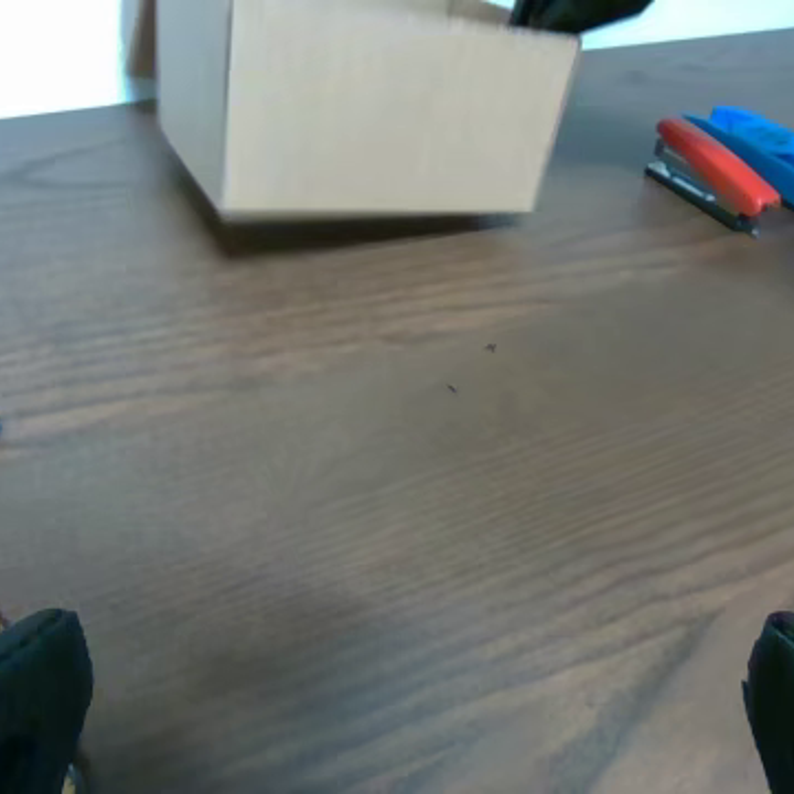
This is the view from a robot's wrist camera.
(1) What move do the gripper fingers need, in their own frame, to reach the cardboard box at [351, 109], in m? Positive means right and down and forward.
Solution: (-0.029, -0.046, +0.300)
